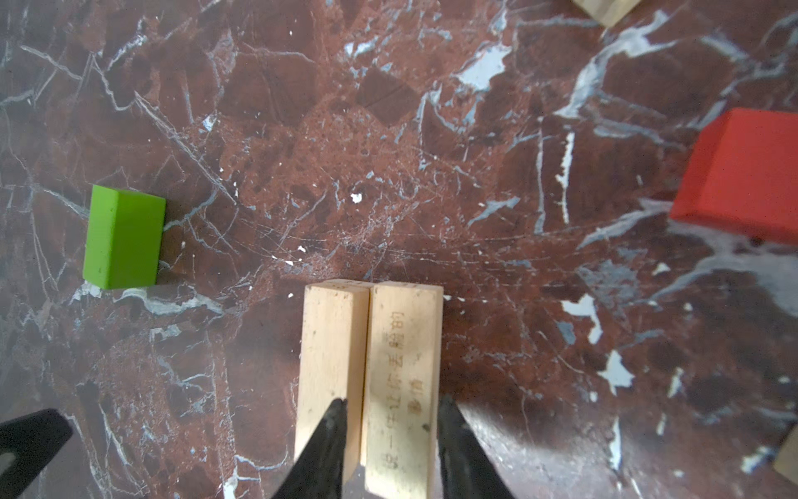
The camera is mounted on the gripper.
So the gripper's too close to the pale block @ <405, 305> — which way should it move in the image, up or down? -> down
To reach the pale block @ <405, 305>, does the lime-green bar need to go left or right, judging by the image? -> right
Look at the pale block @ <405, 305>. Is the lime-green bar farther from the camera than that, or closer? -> farther
